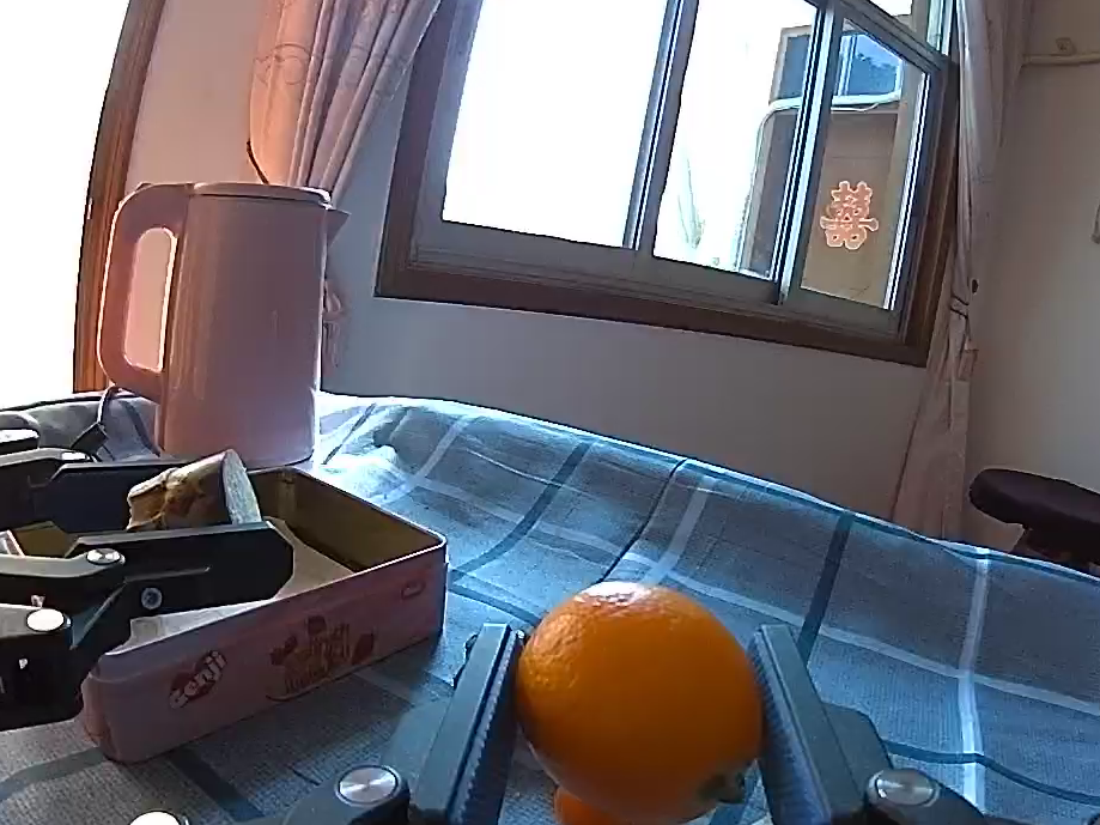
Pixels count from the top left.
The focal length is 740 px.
With the gripper opened to 7 cm, will the orange at (636,697) fit between the fingers? Answer in JSON.
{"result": true}

Estimate how far from the lens the pink kettle is. (Unit: cm) Answer in JSON.
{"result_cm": 49.7}

